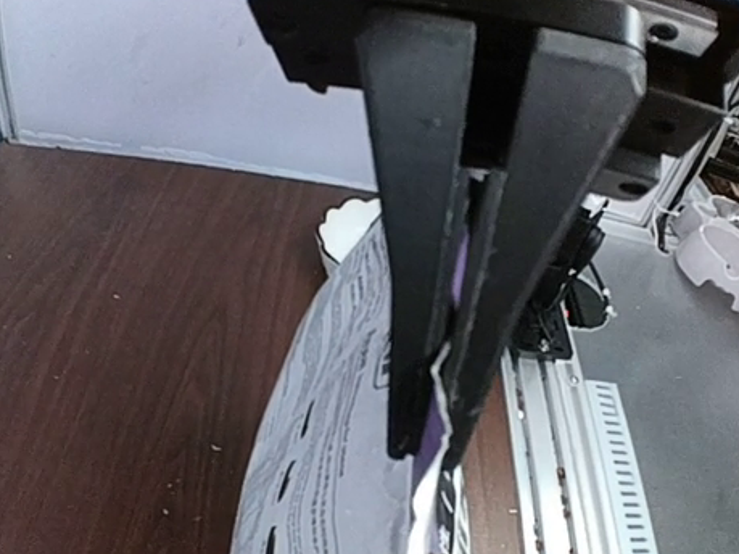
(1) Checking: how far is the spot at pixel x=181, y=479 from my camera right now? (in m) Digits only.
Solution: 0.378
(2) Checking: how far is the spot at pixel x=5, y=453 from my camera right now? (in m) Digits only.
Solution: 0.357
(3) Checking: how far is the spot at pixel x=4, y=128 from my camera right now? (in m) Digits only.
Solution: 0.685
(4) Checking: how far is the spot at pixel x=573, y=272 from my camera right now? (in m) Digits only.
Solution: 0.531
